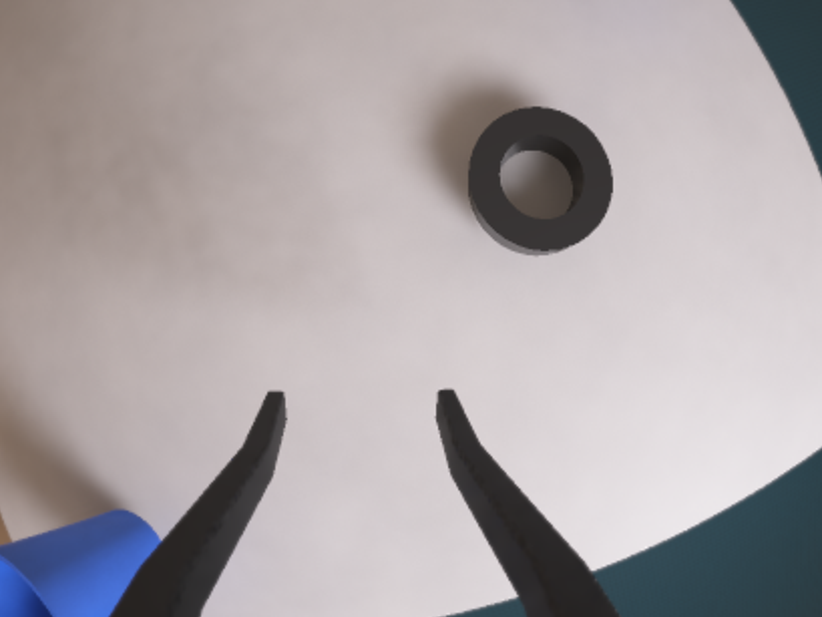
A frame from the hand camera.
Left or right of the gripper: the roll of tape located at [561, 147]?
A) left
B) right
B
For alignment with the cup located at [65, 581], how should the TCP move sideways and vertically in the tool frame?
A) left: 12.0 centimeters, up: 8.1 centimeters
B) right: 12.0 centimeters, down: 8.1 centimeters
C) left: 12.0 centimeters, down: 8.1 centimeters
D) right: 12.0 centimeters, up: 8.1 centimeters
C
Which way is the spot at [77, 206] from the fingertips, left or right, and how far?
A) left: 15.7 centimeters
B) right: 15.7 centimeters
A
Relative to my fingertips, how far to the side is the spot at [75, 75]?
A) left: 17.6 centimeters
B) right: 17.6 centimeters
A
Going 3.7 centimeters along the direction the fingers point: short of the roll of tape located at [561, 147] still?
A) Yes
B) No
A
